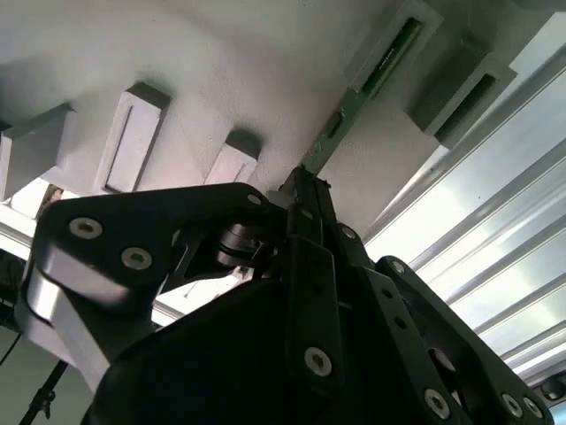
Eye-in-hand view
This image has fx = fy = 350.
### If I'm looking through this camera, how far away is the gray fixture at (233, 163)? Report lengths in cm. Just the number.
16.4

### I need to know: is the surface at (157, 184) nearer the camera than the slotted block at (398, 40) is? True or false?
False

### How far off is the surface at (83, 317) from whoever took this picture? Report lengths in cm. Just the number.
6.7

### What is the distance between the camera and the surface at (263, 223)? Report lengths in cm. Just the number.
11.4

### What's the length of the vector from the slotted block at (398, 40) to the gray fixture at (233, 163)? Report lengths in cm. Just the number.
8.6

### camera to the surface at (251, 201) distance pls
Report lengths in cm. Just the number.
11.5

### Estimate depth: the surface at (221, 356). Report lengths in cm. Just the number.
6.5

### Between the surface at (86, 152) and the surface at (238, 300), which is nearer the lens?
surface at (238, 300)

